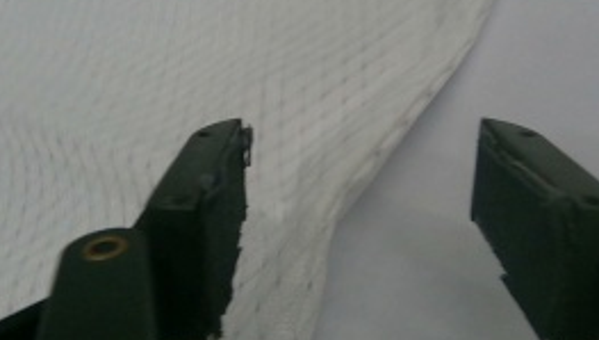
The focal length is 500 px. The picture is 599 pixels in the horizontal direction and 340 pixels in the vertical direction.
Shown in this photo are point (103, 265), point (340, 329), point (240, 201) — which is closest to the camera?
point (103, 265)

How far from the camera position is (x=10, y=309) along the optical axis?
0.485 feet

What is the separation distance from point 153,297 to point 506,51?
0.138 meters

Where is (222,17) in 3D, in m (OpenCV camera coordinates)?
(-0.029, -0.057, 0.182)

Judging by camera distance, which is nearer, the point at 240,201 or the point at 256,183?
the point at 240,201

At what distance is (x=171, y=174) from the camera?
81mm

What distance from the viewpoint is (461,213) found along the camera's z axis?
141 millimetres

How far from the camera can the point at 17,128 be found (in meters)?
0.175

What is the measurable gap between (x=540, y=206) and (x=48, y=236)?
0.144m

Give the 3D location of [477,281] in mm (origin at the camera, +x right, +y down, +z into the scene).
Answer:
(48, 30, 133)

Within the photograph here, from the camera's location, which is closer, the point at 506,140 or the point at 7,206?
the point at 506,140

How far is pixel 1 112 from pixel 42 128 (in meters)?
0.020

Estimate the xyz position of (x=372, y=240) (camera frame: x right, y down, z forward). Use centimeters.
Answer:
(2.1, 2.0, 14.2)

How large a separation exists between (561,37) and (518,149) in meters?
0.092

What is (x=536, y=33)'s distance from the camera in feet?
0.513

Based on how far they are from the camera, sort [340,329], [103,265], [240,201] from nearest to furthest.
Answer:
[103,265], [240,201], [340,329]

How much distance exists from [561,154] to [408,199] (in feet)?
0.207

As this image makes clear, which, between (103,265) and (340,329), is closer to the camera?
(103,265)

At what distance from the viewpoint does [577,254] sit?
0.070 metres

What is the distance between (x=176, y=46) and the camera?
180 millimetres

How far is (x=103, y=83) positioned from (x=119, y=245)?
125 mm

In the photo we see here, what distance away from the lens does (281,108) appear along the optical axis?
0.163 m

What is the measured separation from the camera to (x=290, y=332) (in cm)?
13.7
